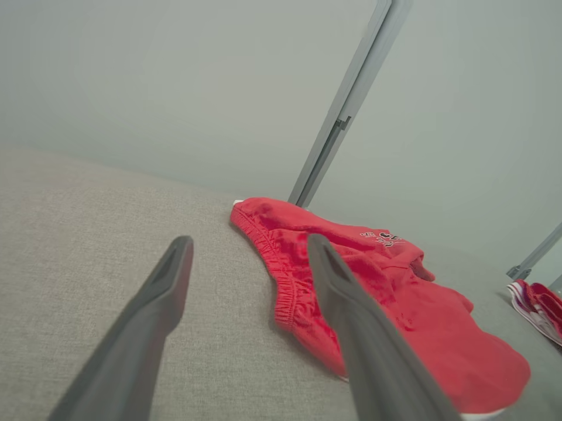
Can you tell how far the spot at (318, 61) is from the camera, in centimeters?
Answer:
Around 61.9 cm.
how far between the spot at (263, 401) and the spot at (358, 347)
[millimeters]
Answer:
Roughly 143 mm in a straight line.
